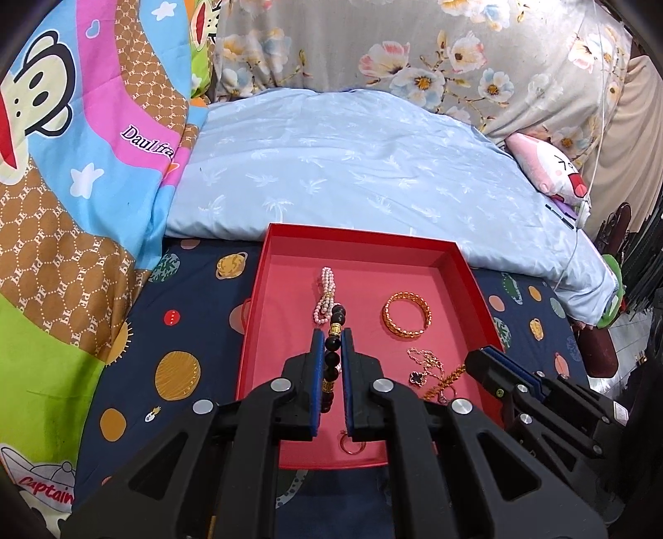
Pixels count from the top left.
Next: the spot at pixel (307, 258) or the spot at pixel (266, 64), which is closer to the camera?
The spot at pixel (307, 258)

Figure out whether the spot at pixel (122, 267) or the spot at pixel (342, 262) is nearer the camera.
The spot at pixel (122, 267)

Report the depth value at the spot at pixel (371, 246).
30.9 centimetres

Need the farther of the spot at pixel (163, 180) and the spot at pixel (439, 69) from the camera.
The spot at pixel (439, 69)

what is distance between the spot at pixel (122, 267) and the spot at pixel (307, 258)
22.5 centimetres

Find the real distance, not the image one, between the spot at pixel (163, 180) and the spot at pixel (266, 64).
76.7 centimetres

